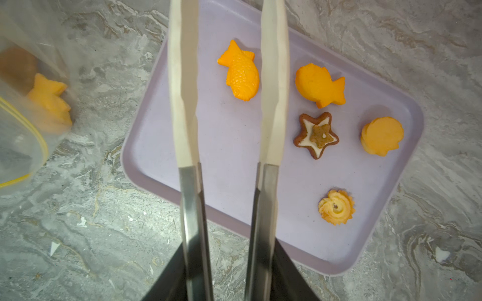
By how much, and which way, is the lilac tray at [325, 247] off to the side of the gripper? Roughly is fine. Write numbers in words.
Right one hundred sixteen millimetres
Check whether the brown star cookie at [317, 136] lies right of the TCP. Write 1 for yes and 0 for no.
1
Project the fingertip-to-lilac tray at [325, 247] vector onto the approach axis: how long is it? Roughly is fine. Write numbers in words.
Eighty millimetres
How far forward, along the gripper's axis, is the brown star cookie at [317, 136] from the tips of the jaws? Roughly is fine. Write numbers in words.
One hundred thirteen millimetres
